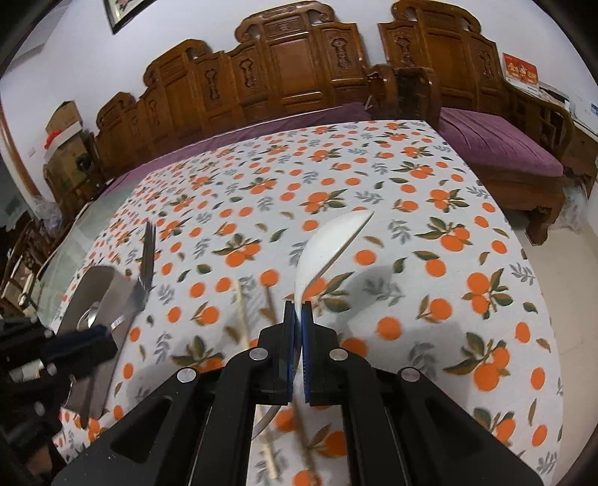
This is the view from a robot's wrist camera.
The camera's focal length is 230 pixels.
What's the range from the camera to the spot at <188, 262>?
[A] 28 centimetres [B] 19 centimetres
A
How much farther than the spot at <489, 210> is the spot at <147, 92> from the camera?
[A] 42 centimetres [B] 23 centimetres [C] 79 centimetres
C
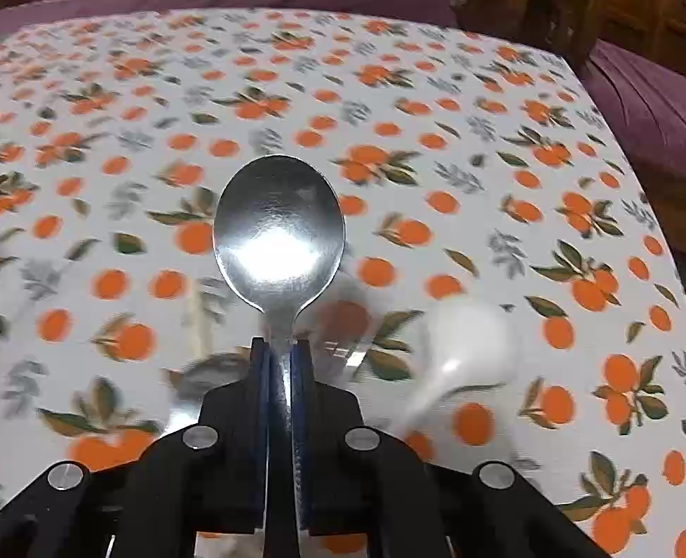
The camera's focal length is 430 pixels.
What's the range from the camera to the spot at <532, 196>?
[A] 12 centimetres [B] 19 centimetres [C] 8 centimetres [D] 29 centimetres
D
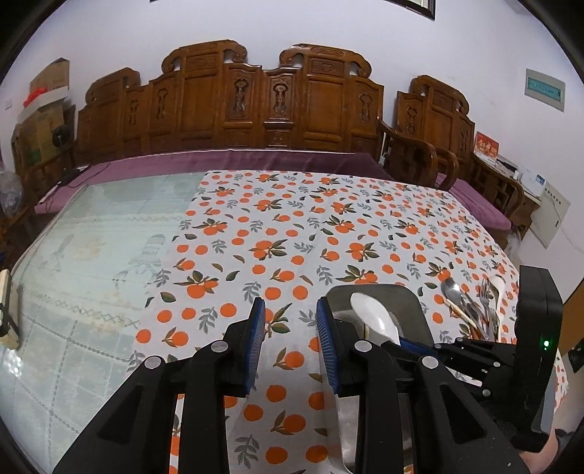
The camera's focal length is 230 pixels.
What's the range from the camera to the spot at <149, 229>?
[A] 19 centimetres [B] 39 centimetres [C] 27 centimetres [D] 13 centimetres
B
